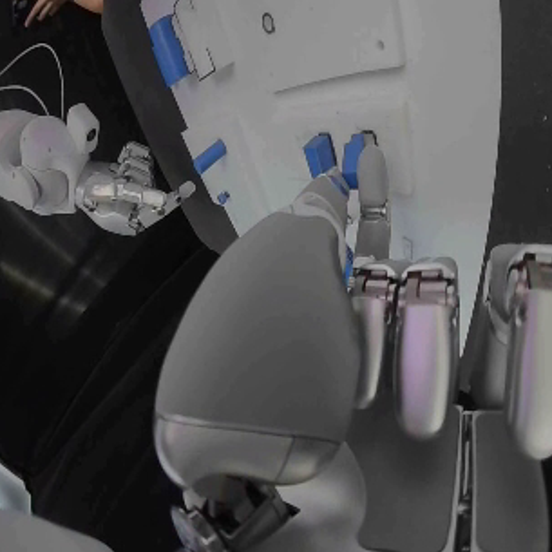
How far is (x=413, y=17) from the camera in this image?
0.08m

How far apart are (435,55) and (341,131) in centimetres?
7.0

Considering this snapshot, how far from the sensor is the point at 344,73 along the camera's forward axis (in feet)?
0.38

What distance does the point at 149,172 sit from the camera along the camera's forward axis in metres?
0.32

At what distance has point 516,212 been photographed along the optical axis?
94 millimetres

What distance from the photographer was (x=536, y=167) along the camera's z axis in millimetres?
73

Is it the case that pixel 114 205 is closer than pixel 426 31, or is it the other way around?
pixel 426 31

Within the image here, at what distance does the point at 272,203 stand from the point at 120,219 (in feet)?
0.73

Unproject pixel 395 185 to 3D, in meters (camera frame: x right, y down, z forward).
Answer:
(0.075, -0.046, 0.138)

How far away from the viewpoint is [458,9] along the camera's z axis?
0.06m

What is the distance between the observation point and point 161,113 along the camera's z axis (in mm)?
406

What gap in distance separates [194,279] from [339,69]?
118.0cm

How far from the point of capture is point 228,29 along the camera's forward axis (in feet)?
0.55

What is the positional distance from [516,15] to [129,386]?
117.1 cm

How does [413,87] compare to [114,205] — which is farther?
[114,205]

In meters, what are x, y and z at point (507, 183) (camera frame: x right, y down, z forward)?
(0.126, -0.038, 0.091)

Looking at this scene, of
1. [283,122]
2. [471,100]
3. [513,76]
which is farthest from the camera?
[283,122]

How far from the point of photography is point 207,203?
0.47 meters

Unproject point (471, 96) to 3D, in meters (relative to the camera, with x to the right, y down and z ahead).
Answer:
(0.094, -0.070, 0.080)

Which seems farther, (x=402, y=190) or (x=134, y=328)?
(x=134, y=328)

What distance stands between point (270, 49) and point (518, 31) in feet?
0.50

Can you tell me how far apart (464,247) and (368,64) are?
4.61 inches

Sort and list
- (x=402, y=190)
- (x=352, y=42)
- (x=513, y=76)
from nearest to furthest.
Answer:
(x=513, y=76) → (x=352, y=42) → (x=402, y=190)
